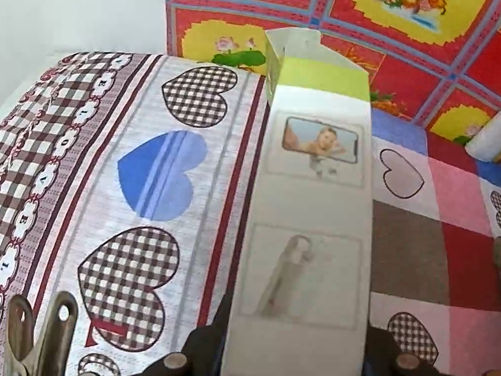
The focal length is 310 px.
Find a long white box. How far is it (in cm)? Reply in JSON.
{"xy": [310, 233], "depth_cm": 9.6}
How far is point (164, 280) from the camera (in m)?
0.185
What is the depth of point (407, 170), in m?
0.278
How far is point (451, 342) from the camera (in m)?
0.206
